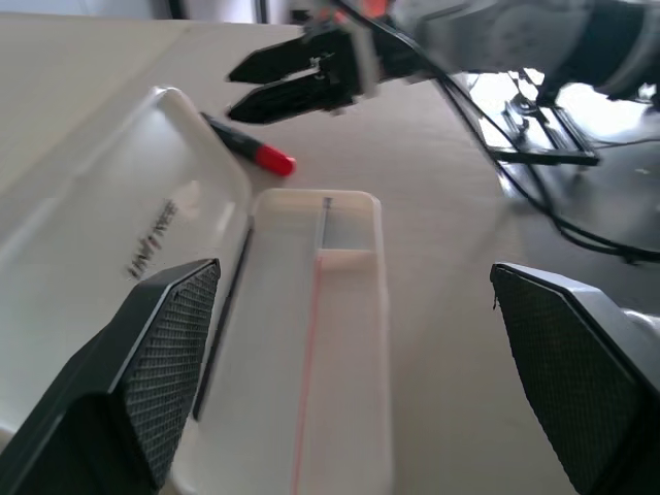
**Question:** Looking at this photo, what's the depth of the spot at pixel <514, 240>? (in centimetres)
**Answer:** 30.3

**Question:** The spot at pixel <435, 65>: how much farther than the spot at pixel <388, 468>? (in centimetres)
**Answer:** 8.9

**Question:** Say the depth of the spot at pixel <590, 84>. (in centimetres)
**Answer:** 28.2

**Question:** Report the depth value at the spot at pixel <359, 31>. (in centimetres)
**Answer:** 25.2

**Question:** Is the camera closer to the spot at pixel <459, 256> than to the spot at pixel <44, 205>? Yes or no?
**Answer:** No.

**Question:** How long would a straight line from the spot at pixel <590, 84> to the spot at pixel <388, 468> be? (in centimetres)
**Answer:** 28.4

